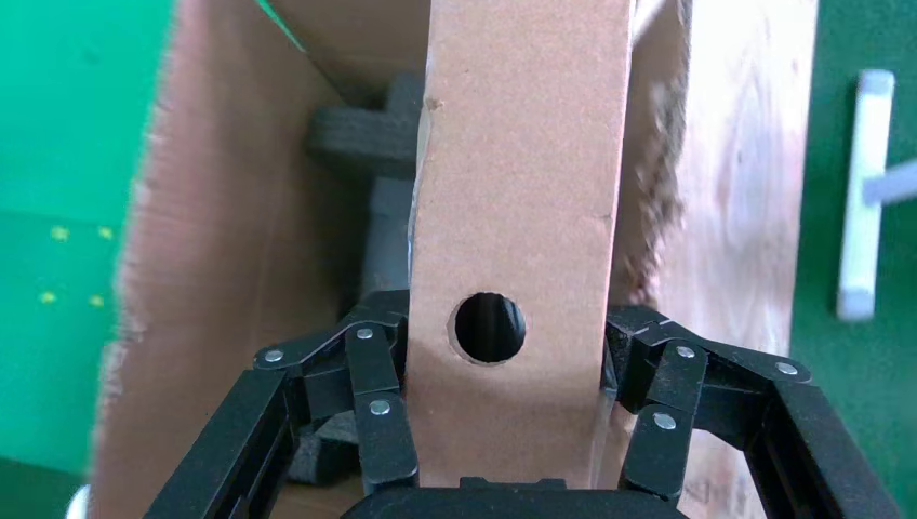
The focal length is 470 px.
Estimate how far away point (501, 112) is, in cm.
11.7
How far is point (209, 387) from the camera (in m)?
0.395
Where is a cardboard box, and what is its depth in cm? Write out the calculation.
Position in the image: (518, 162)
Endpoints: (414, 232), (611, 249)
Size in the image = √((611 - 414)² + (249 - 232)²) = 198 px
Physical size ≈ 4.9 cm
Distance from the camera = focal length × physical size / size in the image = 470 × 4.9 / 198 = 11.6 cm
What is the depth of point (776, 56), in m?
0.468
